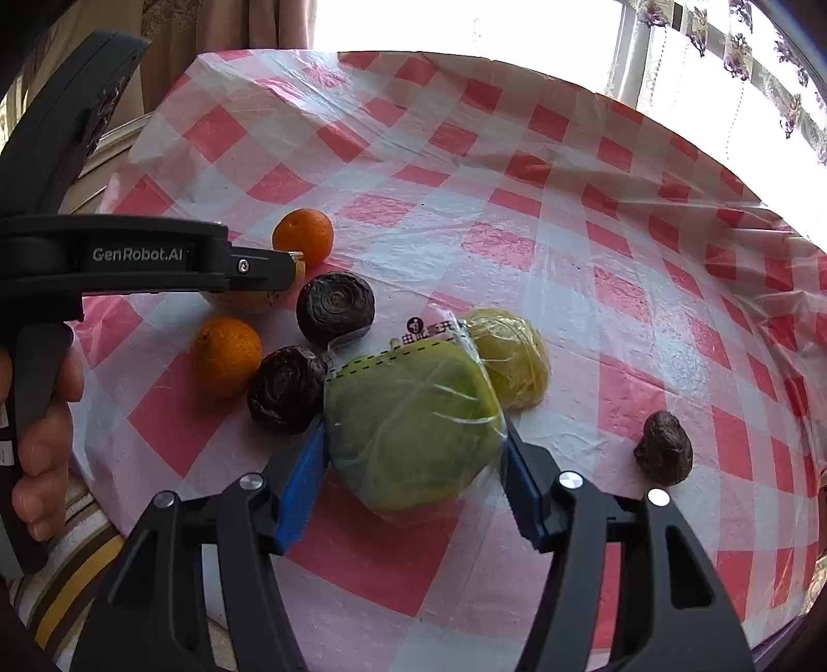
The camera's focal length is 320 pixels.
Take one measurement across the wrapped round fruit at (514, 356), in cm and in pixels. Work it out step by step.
Physical span ≈ 5.3 cm
Opposite edges: (492, 307), (536, 405)
Apparent span = √((536 - 492)² + (405 - 307)²) = 107 px
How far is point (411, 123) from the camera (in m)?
0.380
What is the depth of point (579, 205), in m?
0.348
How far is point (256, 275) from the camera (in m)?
0.119
